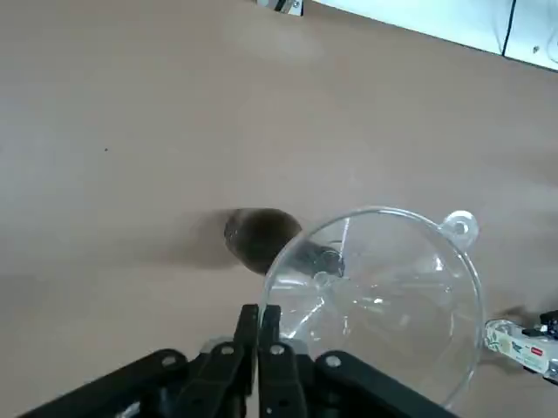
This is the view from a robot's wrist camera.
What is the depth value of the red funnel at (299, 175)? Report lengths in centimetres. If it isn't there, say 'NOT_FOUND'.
NOT_FOUND
quick q: the surface at (140, 403) farther from cam than the dark bottle at (261, 237)? Reply YES or NO. If it isn't there, say 'NOT_FOUND'.
NO
So how far is the surface at (439, 97) from the surface at (502, 82)? Report lengths in centimetres.
roughly 16.3cm
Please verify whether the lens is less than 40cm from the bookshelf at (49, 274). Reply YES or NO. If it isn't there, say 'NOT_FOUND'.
NOT_FOUND
is there a funnel here
Reply YES or NO.
YES
